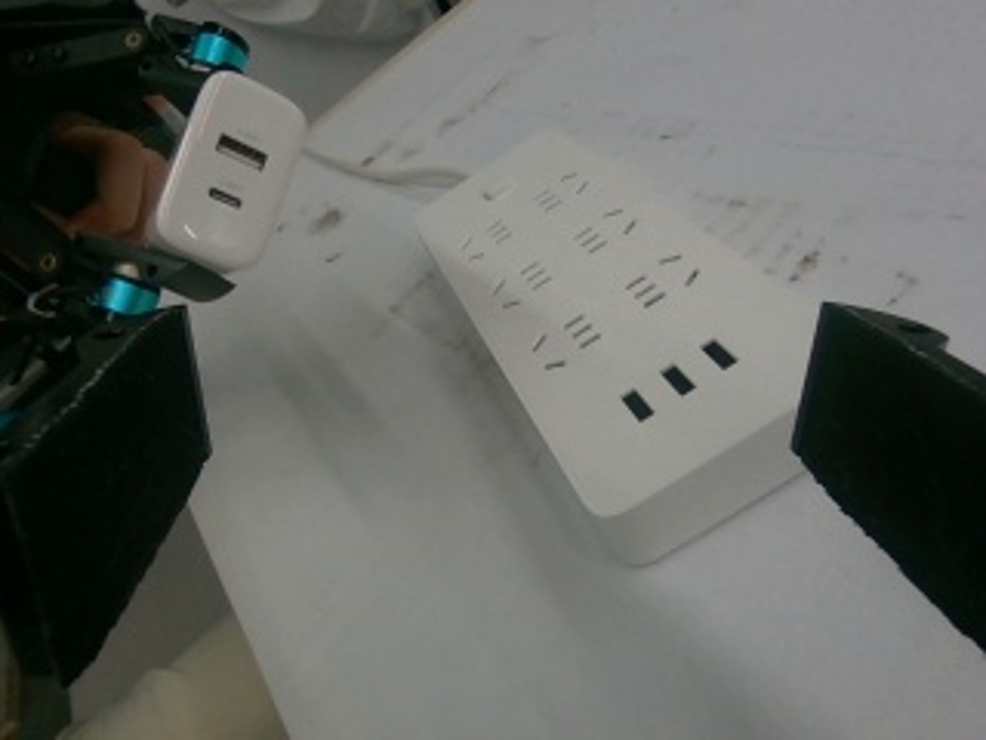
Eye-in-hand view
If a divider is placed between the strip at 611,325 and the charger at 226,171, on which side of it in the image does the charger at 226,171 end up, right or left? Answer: left
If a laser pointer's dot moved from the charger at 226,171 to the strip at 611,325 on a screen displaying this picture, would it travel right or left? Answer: right
